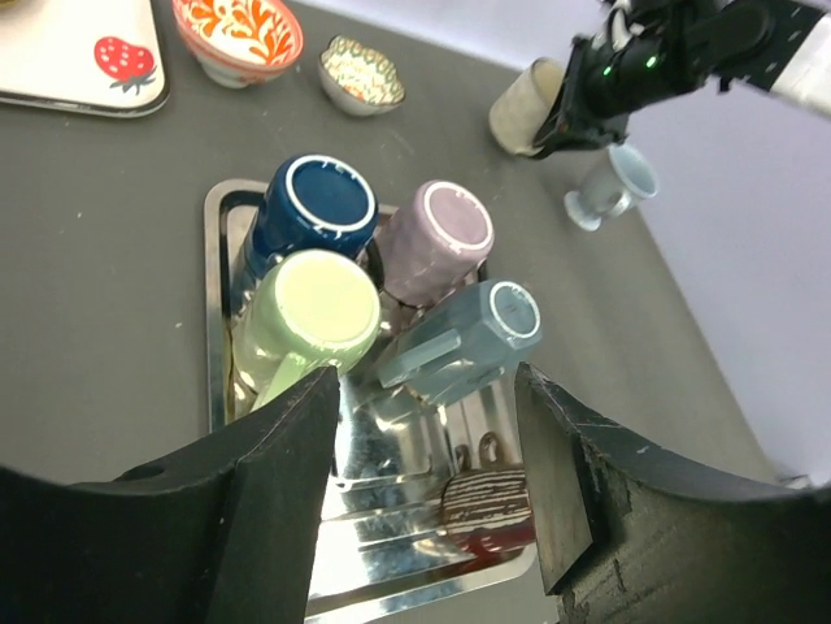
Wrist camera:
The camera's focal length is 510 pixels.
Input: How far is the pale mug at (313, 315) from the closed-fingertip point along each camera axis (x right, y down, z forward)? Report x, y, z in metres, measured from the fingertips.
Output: (-0.069, -0.018, 0.171)
